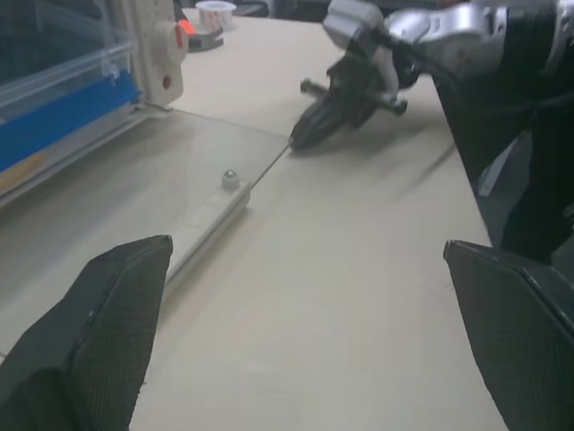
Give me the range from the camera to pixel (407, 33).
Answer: 0.363 m
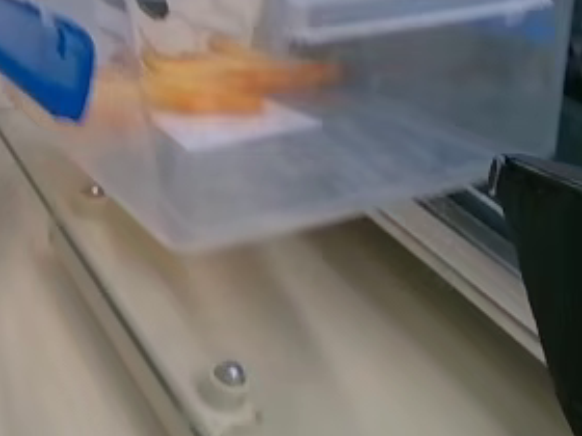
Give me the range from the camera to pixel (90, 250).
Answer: 0.315 m
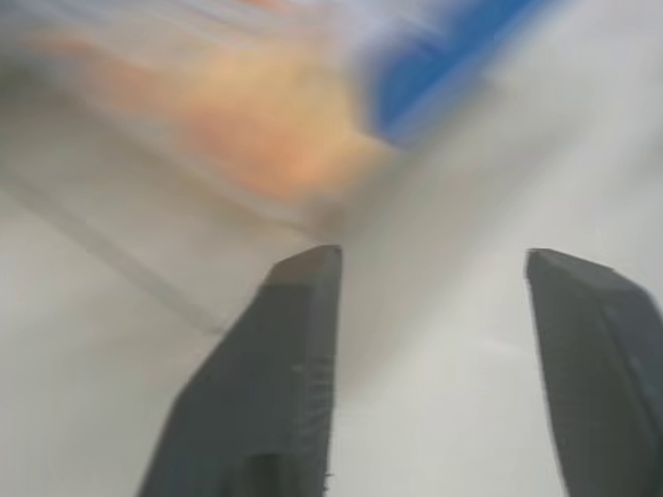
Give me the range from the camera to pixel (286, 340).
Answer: 0.073 m
